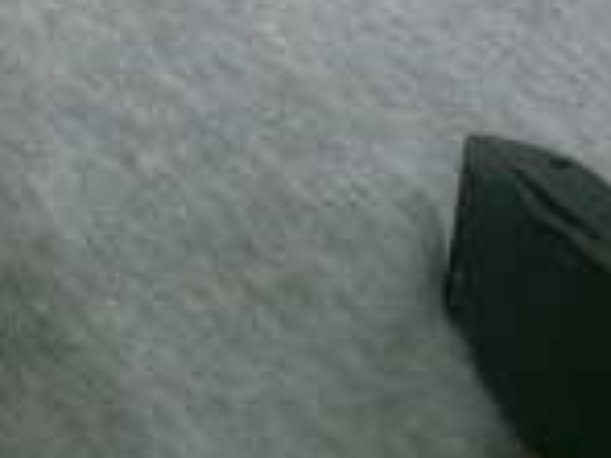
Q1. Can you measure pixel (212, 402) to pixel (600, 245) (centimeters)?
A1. ~3.7 centimeters

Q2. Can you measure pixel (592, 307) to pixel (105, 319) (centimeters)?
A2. ~4.4 centimeters

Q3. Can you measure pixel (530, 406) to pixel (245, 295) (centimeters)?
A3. ~2.8 centimeters

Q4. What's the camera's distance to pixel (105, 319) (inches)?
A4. ~3.5 inches

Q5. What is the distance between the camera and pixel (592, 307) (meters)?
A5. ~0.075 meters

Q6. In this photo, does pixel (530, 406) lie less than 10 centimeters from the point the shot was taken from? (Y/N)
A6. Y

